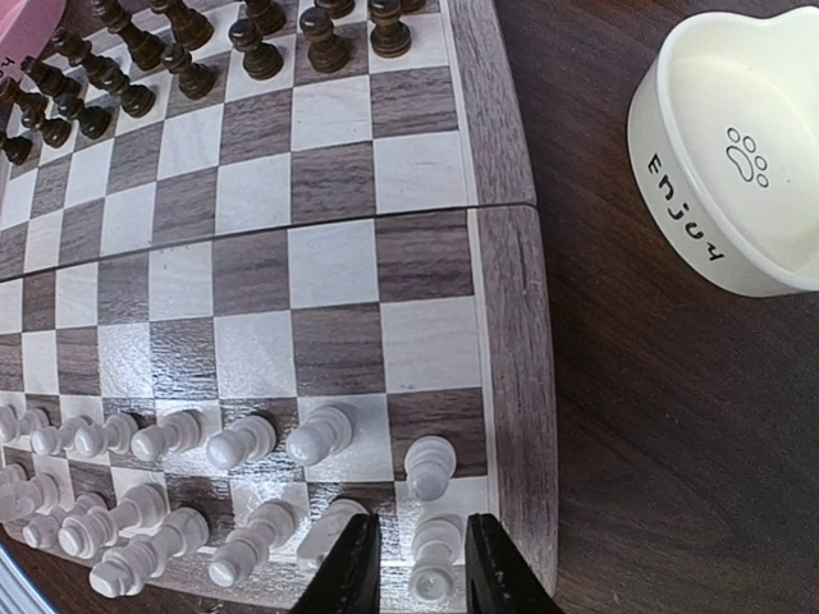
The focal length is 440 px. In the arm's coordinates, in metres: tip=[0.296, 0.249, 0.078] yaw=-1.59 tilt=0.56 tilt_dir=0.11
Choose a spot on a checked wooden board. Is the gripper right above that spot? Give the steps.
Checked wooden board: at (286, 246)
Going straight down, the gripper lands at: (433, 487)
Gap right in the image ≈ -0.049 m
Gap up in the image ≈ 0.082 m
Image right, in the arm's axes = (cos(yaw), sin(yaw)) = (cos(-1.59), sin(-1.59)) = (-0.019, -1.000)
Image up, in the arm's axes = (-sin(yaw), cos(yaw)) = (1.000, -0.019)
Move = gap right × image right + gap up × image up = -0.049 × (-0.019, -1.000) + 0.082 × (1.000, -0.019) = (0.083, 0.047) m
Target = tip + move = (0.296, 0.249) + (0.083, 0.047) = (0.379, 0.296) m
Distance to move = √(0.083² + 0.047²) = 0.095 m
Lined up (within 0.02 m)? 0.095 ≥ 0.02, so no
